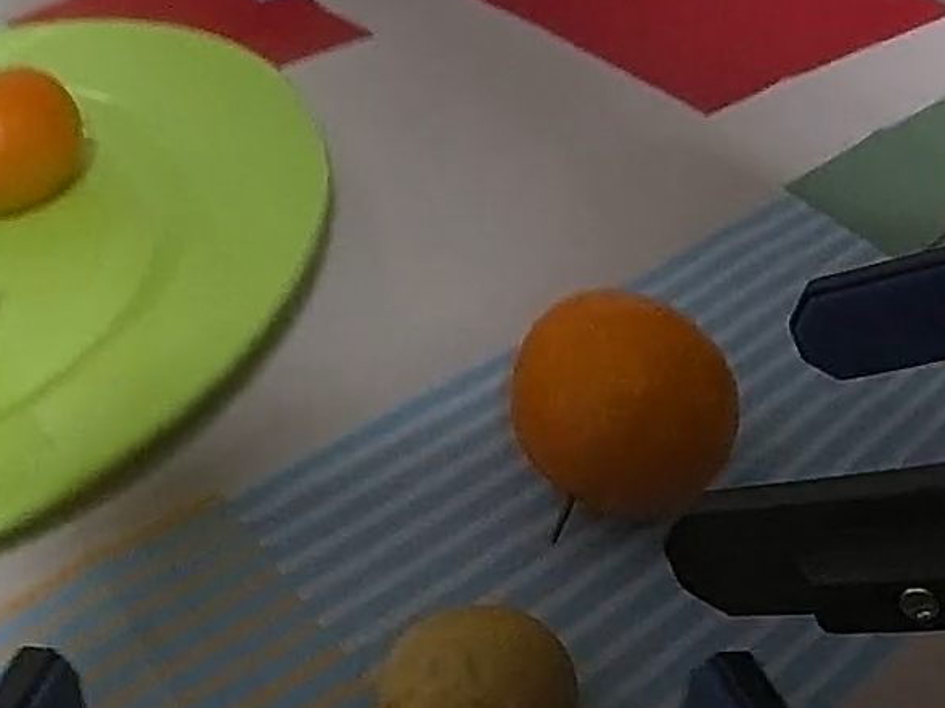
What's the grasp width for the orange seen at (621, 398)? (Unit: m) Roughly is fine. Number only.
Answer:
0.04
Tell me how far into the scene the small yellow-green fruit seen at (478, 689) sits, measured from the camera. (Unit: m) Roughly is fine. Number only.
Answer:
0.13
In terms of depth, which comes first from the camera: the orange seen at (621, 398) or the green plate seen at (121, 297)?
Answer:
orange
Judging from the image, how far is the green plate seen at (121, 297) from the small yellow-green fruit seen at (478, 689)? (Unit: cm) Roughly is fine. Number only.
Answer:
13
